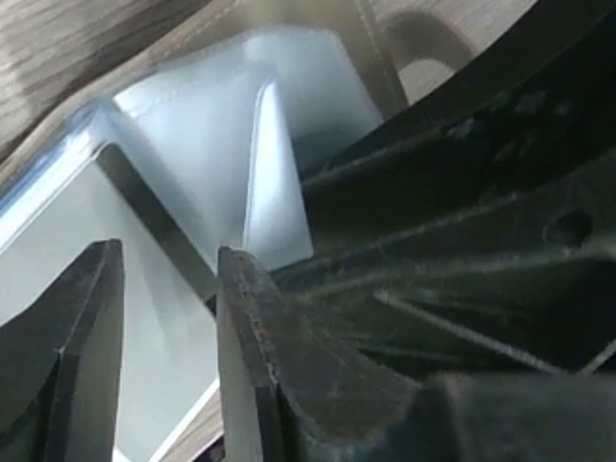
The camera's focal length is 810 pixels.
Q: Measure the straight-line distance from the spot at (316,340) to the spot at (391,30).
A) 0.205 meters
B) 0.098 meters
A: A
Q: Need depth of the spot at (316,340) from the camera.
A) 0.200 meters
B) 0.400 meters
C) 0.050 meters
D) 0.100 meters
A: D
Q: What depth would a depth sensor at the camera report for the spot at (444,239)?
A) 0.127 meters
B) 0.186 meters
C) 0.059 meters
D) 0.086 meters
A: B
Q: Give the depth of the spot at (213,427) relative to the camera.
A) 0.272 meters
B) 0.502 meters
C) 0.147 meters
D) 0.928 meters
A: A
Q: Could you tell me how far apart the spot at (196,19) and the spot at (485,128) really are?
A) 0.316 meters
B) 0.077 meters
C) 0.156 meters
A: B
Q: How far off is the spot at (196,19) from whoever took this picture?
A) 0.846 meters
B) 0.528 meters
C) 0.330 meters
D) 0.206 meters
A: D
